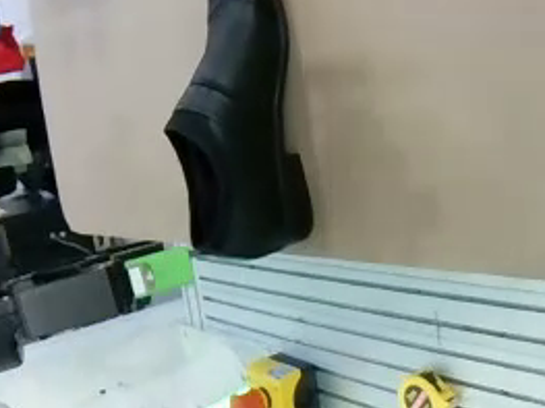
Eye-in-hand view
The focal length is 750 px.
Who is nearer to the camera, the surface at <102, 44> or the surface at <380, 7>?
surface at <380, 7>
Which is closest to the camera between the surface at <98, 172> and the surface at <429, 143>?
surface at <429, 143>
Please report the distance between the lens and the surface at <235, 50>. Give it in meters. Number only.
0.582
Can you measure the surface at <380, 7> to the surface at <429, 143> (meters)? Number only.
0.104
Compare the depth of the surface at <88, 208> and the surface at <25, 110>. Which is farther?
surface at <25, 110>
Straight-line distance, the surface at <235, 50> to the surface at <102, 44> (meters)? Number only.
0.367
